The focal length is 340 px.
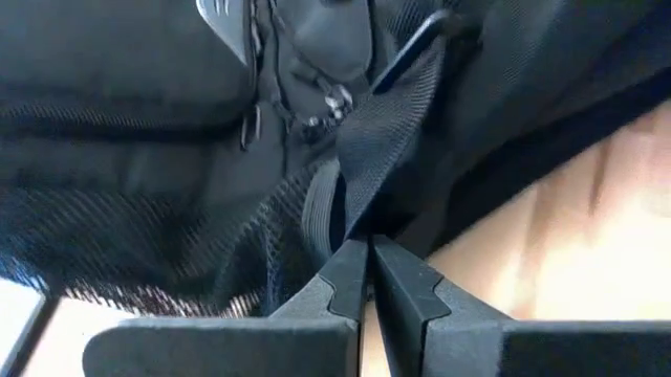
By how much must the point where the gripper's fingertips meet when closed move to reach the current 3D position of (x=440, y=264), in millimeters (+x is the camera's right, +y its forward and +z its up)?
(50, 89, -24)

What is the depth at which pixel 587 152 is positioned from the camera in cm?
17.9

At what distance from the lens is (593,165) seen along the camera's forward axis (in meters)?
0.18

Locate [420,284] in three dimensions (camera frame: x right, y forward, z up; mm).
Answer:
(17, 71, -19)

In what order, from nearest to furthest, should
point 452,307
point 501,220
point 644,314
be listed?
point 452,307 → point 644,314 → point 501,220

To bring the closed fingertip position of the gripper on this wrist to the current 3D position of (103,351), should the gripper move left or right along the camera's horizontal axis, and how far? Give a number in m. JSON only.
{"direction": "left", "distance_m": 0.034}

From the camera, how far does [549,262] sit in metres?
0.17

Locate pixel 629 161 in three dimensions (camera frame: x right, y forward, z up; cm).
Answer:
(14.7, 16.9, 1.5)

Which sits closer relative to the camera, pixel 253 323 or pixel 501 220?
pixel 253 323

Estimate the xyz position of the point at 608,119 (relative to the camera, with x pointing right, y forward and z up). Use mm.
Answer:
(139, 172, 37)

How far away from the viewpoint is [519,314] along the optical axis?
17.0cm

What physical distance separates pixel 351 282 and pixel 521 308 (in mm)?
140

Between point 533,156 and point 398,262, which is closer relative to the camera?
point 398,262

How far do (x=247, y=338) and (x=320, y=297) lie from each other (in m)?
0.03

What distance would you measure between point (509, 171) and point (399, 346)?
140 mm

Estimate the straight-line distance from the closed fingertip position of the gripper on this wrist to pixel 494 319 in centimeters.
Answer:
5.5

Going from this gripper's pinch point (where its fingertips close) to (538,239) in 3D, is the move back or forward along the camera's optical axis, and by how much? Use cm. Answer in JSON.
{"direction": "forward", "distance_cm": 6.8}

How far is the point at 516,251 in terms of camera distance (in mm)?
180

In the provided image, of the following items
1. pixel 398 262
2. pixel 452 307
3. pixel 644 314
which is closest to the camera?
pixel 452 307

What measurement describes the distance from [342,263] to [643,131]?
0.603 ft

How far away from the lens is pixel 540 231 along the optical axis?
0.18m

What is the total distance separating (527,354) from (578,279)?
0.16 meters

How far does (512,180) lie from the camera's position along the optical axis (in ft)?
0.60

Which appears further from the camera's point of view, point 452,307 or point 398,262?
point 398,262

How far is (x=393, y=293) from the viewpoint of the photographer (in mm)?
76

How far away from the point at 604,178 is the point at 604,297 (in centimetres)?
6.0

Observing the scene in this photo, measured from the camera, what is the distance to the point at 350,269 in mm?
77
